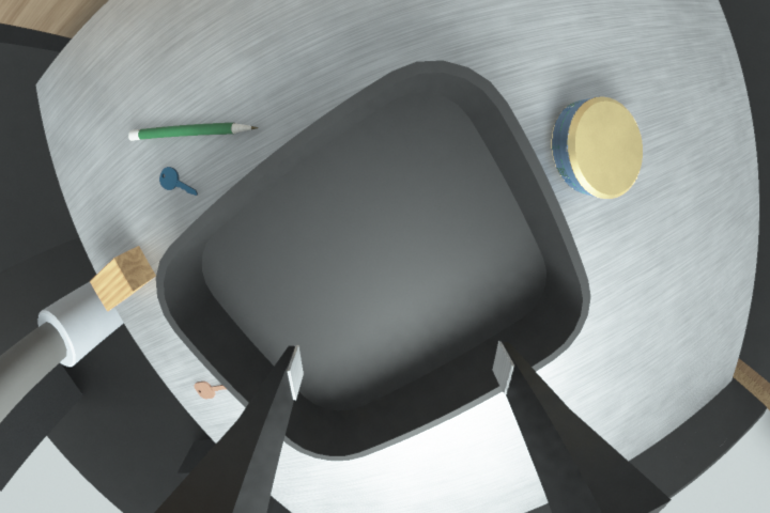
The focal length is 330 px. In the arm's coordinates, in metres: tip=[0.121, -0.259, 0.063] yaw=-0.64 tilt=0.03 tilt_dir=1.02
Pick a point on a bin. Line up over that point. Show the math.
Bin: pixel (382, 263)
Where the gripper would land: (390, 266)
Gap right in the image ≈ -0.007 m
Gap up in the image ≈ 0.002 m
Image right, in the arm's axes = (cos(yaw), sin(yaw)) = (cos(-0.64), sin(-0.64)) = (0.802, -0.597)
Image up, in the arm's axes = (-sin(yaw), cos(yaw)) = (0.597, 0.802)
Move = gap right × image right + gap up × image up = -0.007 × (0.802, -0.597) + 0.002 × (0.597, 0.802) = (-0.004, 0.006) m
Goal = tip + move = (0.121, -0.259) + (-0.004, 0.006) = (0.117, -0.253) m
Length of the move = √((-0.004)² + 0.006²) = 0.007 m
Already lined up (within 0.02 m)? 0.007 < 0.02, so yes
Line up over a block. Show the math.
Block: pixel (122, 277)
Where the gripper would land: (390, 266)
Gap right in the image ≈ -0.240 m
Gap up in the image ≈ 0.003 m
Image right, in the arm's axes = (cos(yaw), sin(yaw)) = (cos(-0.64), sin(-0.64)) = (0.802, -0.597)
Image up, in the arm's axes = (-sin(yaw), cos(yaw)) = (0.597, 0.802)
Move = gap right × image right + gap up × image up = -0.240 × (0.802, -0.597) + 0.003 × (0.597, 0.802) = (-0.191, 0.146) m
Goal = tip + move = (0.121, -0.259) + (-0.191, 0.146) = (-0.070, -0.113) m
Length of the move = √((-0.191)² + 0.146²) = 0.240 m
Already lined up (within 0.02 m)? 0.240 ≥ 0.02, so no
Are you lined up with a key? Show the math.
Key: pixel (173, 181)
Where the gripper would land: (390, 266)
Gap right in the image ≈ -0.190 m
Gap up in the image ≈ 0.079 m
Image right, in the arm's axes = (cos(yaw), sin(yaw)) = (cos(-0.64), sin(-0.64)) = (0.802, -0.597)
Image up, in the arm's axes = (-sin(yaw), cos(yaw)) = (0.597, 0.802)
Move = gap right × image right + gap up × image up = -0.190 × (0.802, -0.597) + 0.079 × (0.597, 0.802) = (-0.105, 0.177) m
Goal = tip + move = (0.121, -0.259) + (-0.105, 0.177) = (0.016, -0.082) m
Length of the move = √((-0.105)² + 0.177²) = 0.206 m
Lined up (within 0.02 m)? 0.206 ≥ 0.02, so no
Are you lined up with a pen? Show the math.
Pen: pixel (189, 130)
Where the gripper would land: (390, 266)
Gap right in the image ≈ -0.165 m
Gap up in the image ≈ 0.121 m
Image right, in the arm's axes = (cos(yaw), sin(yaw)) = (cos(-0.64), sin(-0.64)) = (0.802, -0.597)
Image up, in the arm's axes = (-sin(yaw), cos(yaw)) = (0.597, 0.802)
Move = gap right × image right + gap up × image up = -0.165 × (0.802, -0.597) + 0.121 × (0.597, 0.802) = (-0.060, 0.196) m
Goal = tip + move = (0.121, -0.259) + (-0.060, 0.196) = (0.061, -0.063) m
Length of the move = √((-0.060)² + 0.196²) = 0.205 m
Lined up (within 0.02 m)? 0.205 ≥ 0.02, so no
